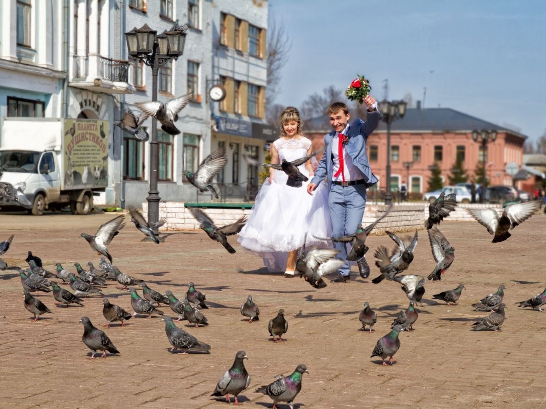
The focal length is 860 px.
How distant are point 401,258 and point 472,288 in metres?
2.07

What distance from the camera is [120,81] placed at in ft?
115

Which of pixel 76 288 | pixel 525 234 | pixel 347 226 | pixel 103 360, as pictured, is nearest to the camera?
pixel 103 360

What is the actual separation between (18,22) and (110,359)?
26548 millimetres

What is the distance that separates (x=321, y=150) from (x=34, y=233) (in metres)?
9.80

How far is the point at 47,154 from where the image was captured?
26.9 meters

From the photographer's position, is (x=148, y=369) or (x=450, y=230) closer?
(x=148, y=369)

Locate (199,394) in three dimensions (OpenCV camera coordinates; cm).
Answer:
(-44, 114, 517)

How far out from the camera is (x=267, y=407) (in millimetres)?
4977

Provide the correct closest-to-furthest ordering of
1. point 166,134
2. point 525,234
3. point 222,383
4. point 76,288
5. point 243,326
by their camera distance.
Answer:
point 222,383, point 243,326, point 76,288, point 525,234, point 166,134

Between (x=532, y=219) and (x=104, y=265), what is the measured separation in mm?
24664

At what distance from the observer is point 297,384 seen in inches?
190

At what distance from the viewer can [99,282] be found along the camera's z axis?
9.90 m

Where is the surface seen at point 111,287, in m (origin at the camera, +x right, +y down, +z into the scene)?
(-1.92, 0.99, 10.20)

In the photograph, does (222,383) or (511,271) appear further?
(511,271)

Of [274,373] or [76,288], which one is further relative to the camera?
[76,288]

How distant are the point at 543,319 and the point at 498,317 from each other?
1.05 meters

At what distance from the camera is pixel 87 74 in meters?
33.4

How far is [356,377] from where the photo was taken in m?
5.70

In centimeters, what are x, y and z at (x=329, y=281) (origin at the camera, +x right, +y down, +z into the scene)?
(73, 99, 1106)

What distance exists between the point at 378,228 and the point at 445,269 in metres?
10.5

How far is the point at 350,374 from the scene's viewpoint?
580 cm

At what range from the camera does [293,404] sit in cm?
492
